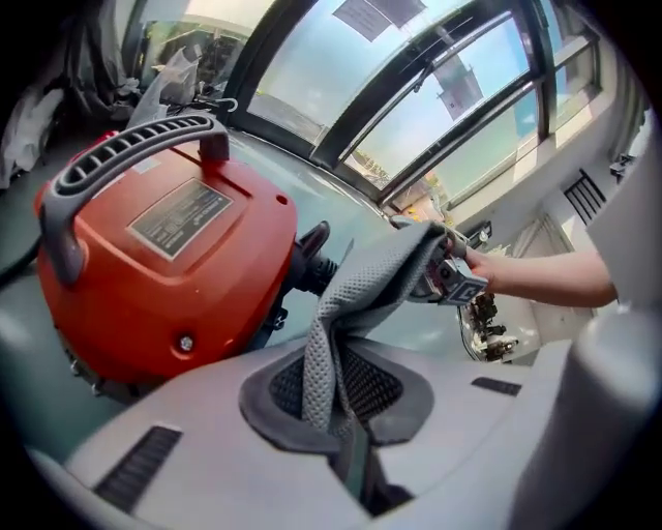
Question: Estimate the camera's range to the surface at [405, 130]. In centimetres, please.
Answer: 81 centimetres

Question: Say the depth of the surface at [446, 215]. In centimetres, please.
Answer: 143 centimetres

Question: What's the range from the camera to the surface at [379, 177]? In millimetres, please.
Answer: 1148 millimetres

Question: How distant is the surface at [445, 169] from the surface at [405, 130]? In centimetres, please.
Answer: 55 centimetres

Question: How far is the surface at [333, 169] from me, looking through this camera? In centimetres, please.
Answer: 104 centimetres

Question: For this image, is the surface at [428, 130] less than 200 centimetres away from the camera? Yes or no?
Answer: yes

